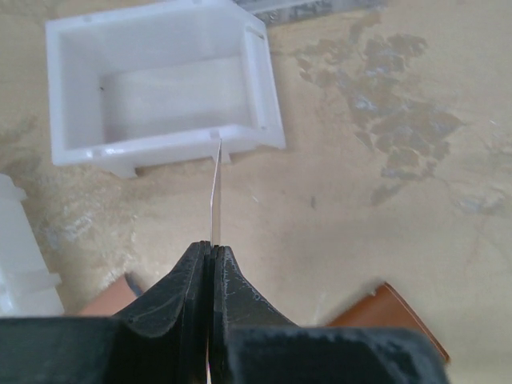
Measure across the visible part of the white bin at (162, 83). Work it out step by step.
Physical size ≈ 18.5 cm
Opposite edges: (49, 105), (271, 69)
Size in pixels = √((271 - 49)² + (105 - 69)²) = 225 px
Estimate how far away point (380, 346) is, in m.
0.03
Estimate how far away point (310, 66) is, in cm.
33.9
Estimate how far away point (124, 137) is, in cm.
33.8
